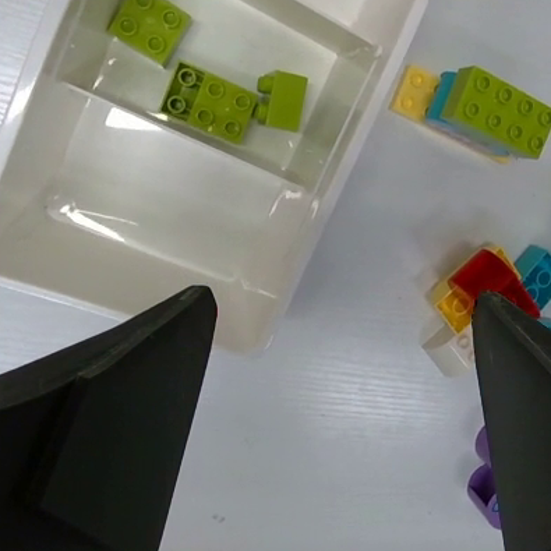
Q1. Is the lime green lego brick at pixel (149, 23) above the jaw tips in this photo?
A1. yes

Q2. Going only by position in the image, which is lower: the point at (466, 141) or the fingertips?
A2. the fingertips

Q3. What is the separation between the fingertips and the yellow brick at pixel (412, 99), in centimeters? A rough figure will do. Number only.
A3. 24

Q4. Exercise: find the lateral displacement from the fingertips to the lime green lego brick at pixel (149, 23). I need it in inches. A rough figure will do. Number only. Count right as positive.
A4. -4

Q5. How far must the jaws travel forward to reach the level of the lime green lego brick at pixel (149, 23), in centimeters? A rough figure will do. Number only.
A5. 19

